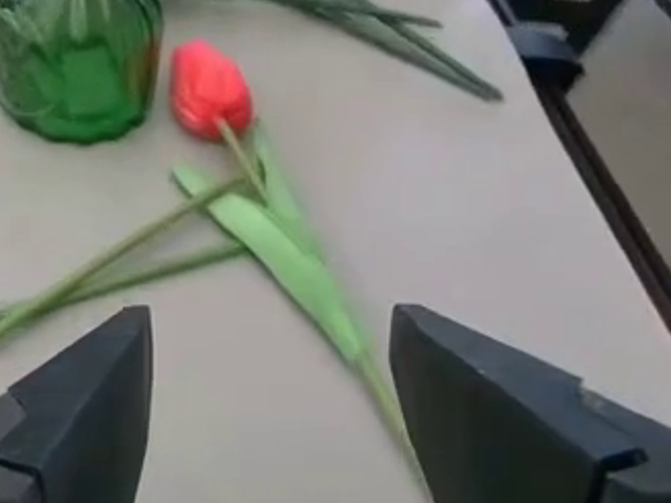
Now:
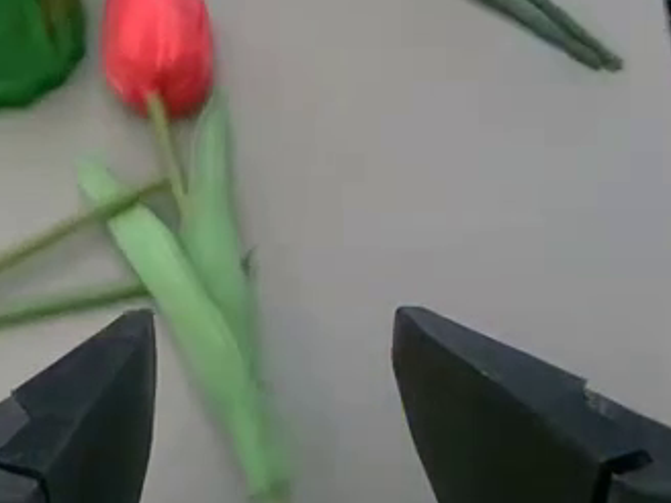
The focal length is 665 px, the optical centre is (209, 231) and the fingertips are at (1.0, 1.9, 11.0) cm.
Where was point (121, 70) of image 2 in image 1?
[197, 106]
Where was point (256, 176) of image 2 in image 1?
[298, 174]
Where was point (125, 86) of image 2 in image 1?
[200, 117]
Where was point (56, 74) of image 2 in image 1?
[139, 116]
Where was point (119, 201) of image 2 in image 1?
[212, 192]
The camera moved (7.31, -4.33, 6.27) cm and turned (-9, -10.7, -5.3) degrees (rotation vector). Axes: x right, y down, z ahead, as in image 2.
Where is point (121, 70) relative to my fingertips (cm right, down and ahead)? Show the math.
Same point in image 1: (197, 106)
Lens distortion: small
With the camera's turn undone = (197, 106) rotated by (9, 10.7, 5.3) degrees = (342, -4)
Shift in x = 342 - 121 = 221 px
Pixels from centre = 342 - 209 = 133 px
Depth = (focal length · move right - pixels from centre · move ahead) / shift = (665 · 7.31 - 133 · 6.27) / 221 = (4861.15 - 833.91) / 221 = 4027.24 / 221 = 18.2 cm
Right of the camera = (x - centre x) · depth / focal length = (121 - 209) · 18.2 / 665 = -2.4 cm
Down from the camera = (y - centre y) · depth / focal length = (70 - 231) · 18.2 / 665 = -4.4 cm
Offset = (right, down, depth) - fingertips = (-2.4, -4.4, 18.2) - (1.0, 1.9, 11.0) = (-3.4, -6.3, 7.2) cm
If I closed now, would that point be between the fingertips? no
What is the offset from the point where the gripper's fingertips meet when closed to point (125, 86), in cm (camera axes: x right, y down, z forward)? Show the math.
Same point in image 1: (200, 117)
Lens distortion: small
With the camera's turn undone = (200, 117) rotated by (9, 10.7, 5.3) degrees = (344, 8)
Shift in x = 344 - 125 = 219 px
Pixels from centre = 344 - 209 = 135 px
Depth = (focal length · move right - pixels from centre · move ahead) / shift = (665 · 7.31 - 135 · 6.27) / 219 = (4861.15 - 846.45) / 219 = 4014.7 / 219 = 18.3 cm
Right of the camera = (x - centre x) · depth / focal length = (125 - 209) · 18.3 / 665 = -2.3 cm
Down from the camera = (y - centre y) · depth / focal length = (86 - 231) · 18.3 / 665 = -4.0 cm
Offset = (right, down, depth) - fingertips = (-2.3, -4.0, 18.3) - (1.0, 1.9, 11.0) = (-3.3, -5.9, 7.3) cm
If I closed now, would that point be between the fingertips? no
